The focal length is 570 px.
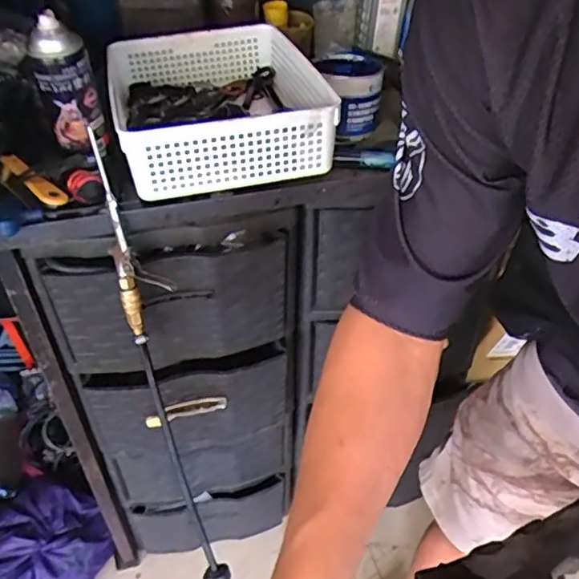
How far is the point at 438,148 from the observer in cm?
33.3

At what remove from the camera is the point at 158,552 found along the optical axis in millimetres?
1202

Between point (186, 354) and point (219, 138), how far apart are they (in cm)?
33.7

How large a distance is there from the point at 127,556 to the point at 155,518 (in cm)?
15.2

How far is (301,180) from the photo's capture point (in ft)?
2.19

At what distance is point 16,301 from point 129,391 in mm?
194

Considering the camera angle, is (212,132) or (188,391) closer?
(212,132)

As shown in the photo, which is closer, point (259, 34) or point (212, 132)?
point (212, 132)

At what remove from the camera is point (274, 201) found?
0.68m

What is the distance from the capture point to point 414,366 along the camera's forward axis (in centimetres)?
42.2

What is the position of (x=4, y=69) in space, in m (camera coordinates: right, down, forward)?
(-0.402, -0.311, 0.807)

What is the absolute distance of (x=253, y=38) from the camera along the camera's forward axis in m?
0.86

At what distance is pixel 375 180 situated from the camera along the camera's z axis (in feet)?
2.38

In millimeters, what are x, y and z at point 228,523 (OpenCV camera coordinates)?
(-122, 471, 1150)

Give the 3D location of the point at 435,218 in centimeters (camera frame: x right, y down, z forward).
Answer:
(9.2, -4.5, 36.2)

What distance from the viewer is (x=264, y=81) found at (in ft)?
2.81

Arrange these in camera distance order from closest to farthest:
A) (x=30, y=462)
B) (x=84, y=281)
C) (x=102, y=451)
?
1. (x=84, y=281)
2. (x=102, y=451)
3. (x=30, y=462)

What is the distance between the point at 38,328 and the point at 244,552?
2.348ft

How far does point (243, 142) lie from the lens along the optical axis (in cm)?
61.3

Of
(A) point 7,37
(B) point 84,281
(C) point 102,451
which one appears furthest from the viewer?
(C) point 102,451

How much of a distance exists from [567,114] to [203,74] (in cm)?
69.3

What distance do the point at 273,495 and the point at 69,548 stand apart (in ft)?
1.32

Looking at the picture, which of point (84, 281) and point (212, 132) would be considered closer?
point (212, 132)
